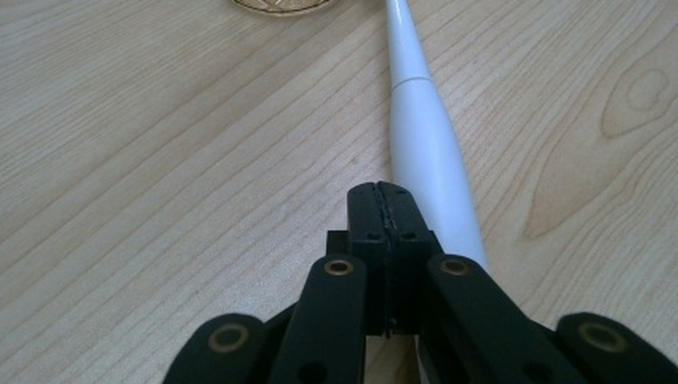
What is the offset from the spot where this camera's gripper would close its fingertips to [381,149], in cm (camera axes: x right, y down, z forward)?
(0.7, -1.9, 2.5)

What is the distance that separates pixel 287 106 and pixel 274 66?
2.1 centimetres

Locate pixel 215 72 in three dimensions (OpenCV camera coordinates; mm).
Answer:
(-53, -51, 147)

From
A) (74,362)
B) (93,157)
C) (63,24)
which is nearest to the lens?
(74,362)

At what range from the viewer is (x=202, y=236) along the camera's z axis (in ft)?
0.41

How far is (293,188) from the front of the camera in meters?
0.13

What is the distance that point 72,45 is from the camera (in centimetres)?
15.1

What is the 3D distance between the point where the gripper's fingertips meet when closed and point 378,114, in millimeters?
45

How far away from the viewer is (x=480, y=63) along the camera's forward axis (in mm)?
149

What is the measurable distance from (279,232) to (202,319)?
38 millimetres

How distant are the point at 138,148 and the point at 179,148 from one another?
16mm

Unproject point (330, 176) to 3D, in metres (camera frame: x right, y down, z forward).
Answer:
(-0.004, -0.006, 0.133)

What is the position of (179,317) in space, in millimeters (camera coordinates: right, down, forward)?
(-54, 42, 116)

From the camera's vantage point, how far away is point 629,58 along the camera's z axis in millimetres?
151

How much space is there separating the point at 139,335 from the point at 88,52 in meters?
0.12

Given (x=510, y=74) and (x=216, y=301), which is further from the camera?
(x=510, y=74)

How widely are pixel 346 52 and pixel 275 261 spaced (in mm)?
94

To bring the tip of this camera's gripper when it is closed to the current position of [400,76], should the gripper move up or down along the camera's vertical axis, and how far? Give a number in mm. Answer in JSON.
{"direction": "up", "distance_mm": 45}

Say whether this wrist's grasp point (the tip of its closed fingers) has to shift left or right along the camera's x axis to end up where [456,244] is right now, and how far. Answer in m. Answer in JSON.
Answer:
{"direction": "right", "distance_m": 0.022}

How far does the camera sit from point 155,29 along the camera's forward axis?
0.15m

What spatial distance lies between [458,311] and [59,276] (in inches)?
5.24

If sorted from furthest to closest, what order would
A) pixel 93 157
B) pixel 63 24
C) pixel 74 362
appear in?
1. pixel 63 24
2. pixel 93 157
3. pixel 74 362

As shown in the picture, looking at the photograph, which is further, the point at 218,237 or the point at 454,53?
the point at 454,53

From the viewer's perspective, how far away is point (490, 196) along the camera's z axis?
130 mm

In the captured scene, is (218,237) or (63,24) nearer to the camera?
(218,237)

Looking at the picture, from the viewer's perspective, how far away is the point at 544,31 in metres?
0.15

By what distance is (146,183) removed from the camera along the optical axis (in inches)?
5.17
